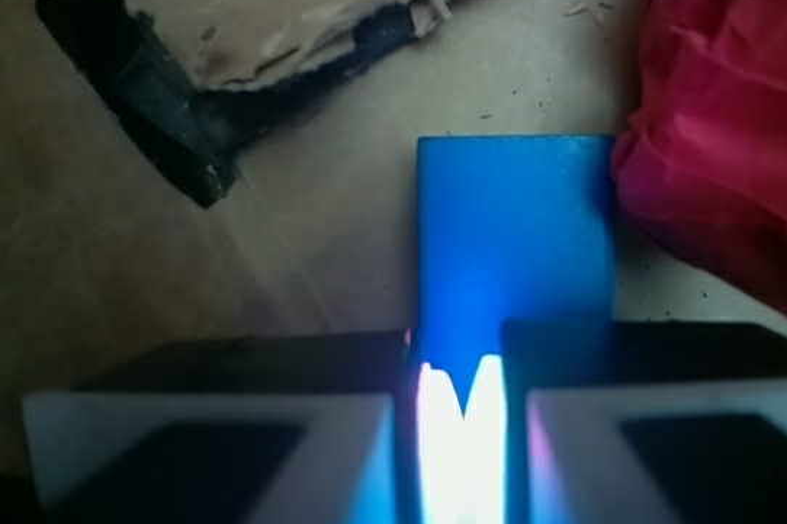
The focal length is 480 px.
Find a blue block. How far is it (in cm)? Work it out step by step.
Location: (514, 206)
Opposite edges: (420, 270), (613, 270)
Span in pixels = 613 − 420 = 193 px
Actual span ≈ 2.9 cm
Distance from the camera = focal length × actual span ÷ span in pixels = 480 × 2.9 ÷ 193 = 7.2 cm
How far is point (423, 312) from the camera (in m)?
0.075
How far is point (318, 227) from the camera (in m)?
0.093
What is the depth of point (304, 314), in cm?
9.3
